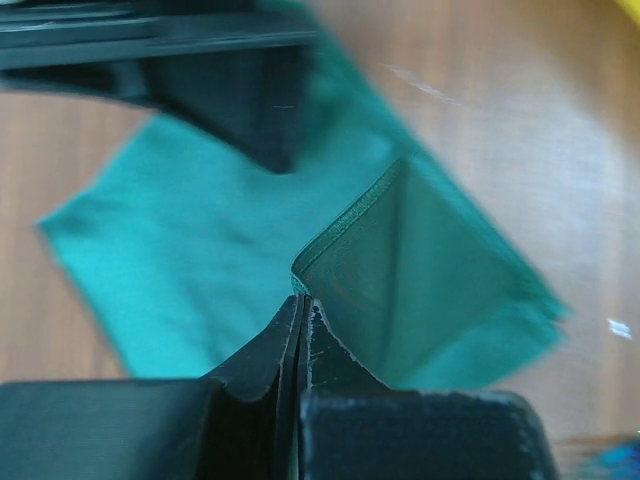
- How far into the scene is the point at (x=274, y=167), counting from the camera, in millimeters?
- 193 mm
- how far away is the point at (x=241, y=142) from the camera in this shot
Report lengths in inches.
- 6.8 in
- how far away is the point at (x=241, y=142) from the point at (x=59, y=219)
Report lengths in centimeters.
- 20.2 cm
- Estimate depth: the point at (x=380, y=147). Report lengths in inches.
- 8.7 in
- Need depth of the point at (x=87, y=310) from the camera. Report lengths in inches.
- 11.1 in
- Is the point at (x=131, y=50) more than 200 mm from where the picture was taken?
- no
